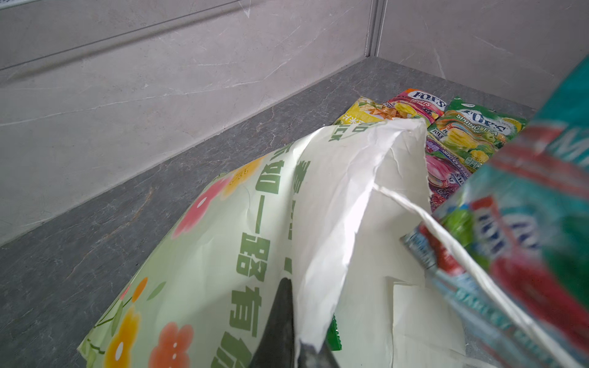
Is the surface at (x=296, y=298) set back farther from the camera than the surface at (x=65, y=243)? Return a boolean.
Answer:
False
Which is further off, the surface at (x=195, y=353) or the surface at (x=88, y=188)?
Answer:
The surface at (x=88, y=188), it's more distant.
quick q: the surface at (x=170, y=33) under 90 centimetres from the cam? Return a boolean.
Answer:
True
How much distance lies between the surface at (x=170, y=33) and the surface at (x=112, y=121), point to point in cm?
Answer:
I get 19.7 centimetres.
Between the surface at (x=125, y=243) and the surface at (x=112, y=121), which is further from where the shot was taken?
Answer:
The farther one is the surface at (x=112, y=121).
